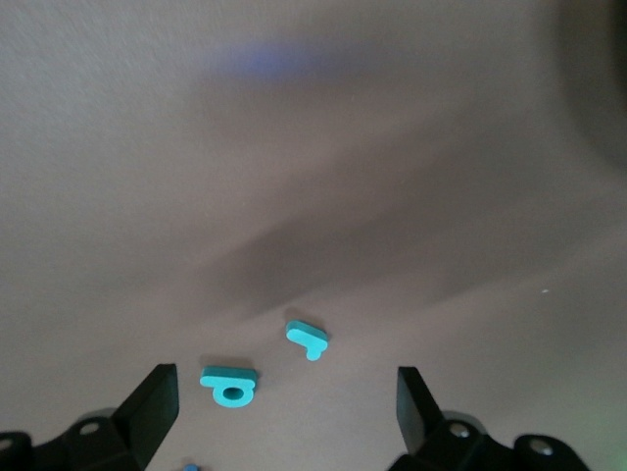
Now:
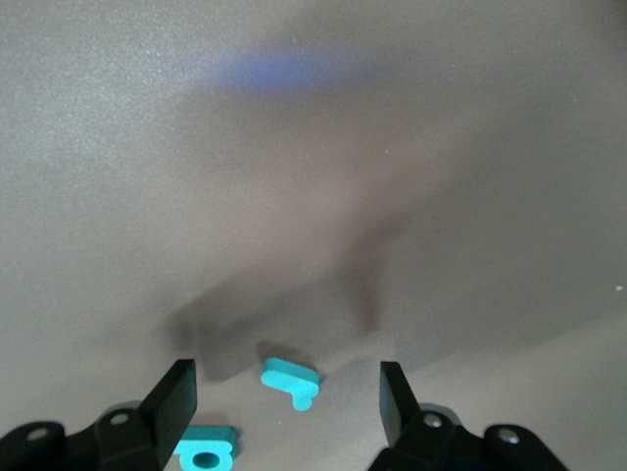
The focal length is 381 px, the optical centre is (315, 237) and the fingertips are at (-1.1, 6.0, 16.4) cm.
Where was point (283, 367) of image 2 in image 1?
[301, 327]
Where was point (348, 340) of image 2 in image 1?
[353, 309]
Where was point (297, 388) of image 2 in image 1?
[311, 343]
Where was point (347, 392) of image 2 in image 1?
[347, 348]
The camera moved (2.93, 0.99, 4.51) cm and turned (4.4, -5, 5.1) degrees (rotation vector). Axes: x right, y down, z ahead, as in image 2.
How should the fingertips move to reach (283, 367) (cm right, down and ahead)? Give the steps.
Same point in image 1: (301, 327)
Lens distortion: small
Without the rotation = (301, 327) rotated by (-4.4, 5, -5.1) degrees = (344, 358)
Parallax in x = 344 - 283 = 61 px
Pixels from centre = 344 - 315 = 29 px
Depth = (focal length * move right - pixels from centre * move ahead) / parallax = (381 * 2.93 - 29 * 4.51) / 61 = (1116.33 - 130.79) / 61 = 985.54 / 61 = 16.2 cm
Right of the camera = (x - centre x) * depth / focal length = (283 - 315) * 16.2 / 381 = -1.4 cm
Down from the camera = (y - centre y) * depth / focal length = (367 - 237) * 16.2 / 381 = 5.5 cm
From the fingertips = (right, down, depth) - fingertips = (-1.4, 5.5, 16.2) - (-1.1, 6.0, 16.4) = (-0.3, -0.5, -0.2) cm
Between the fingers? yes
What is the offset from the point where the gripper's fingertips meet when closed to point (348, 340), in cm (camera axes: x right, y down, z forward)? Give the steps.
Same point in image 1: (353, 309)
Lens distortion: small
Without the rotation = (353, 309) rotated by (-4.4, 5, -5.1) degrees = (396, 336)
Parallax in x = 396 - 348 = 48 px
Pixels from centre = 396 - 315 = 81 px
Depth = (focal length * move right - pixels from centre * move ahead) / parallax = (381 * 2.93 - 81 * 4.51) / 48 = (1116.33 - 365.31) / 48 = 751.02 / 48 = 15.6 cm
Right of the camera = (x - centre x) * depth / focal length = (348 - 315) * 15.6 / 381 = 1.4 cm
Down from the camera = (y - centre y) * depth / focal length = (340 - 237) * 15.6 / 381 = 4.2 cm
From the fingertips = (right, down, depth) - fingertips = (1.4, 4.2, 15.6) - (-1.1, 6.0, 16.4) = (2.5, -1.8, -0.8) cm
Between the fingers? maybe
